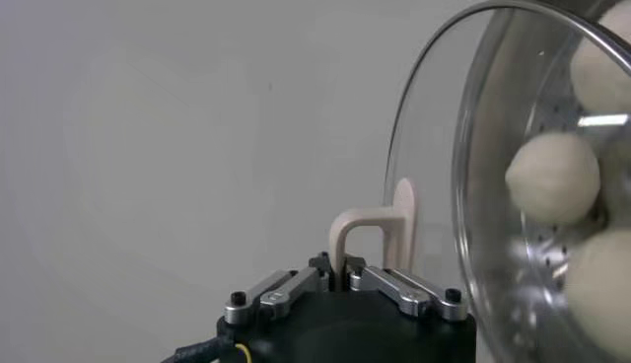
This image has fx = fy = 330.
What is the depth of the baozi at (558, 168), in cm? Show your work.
Actual size: about 7.8 cm
Edges: (533, 220), (576, 135)
Apparent size = sqrt((576 - 533)^2 + (220 - 135)^2) = 95 px
Distance from the camera = focal length * actual size / apparent size = 330 * 7.8 / 95 = 27.1 cm
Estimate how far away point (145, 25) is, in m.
0.52
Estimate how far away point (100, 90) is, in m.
0.54
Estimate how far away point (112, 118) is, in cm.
54.1
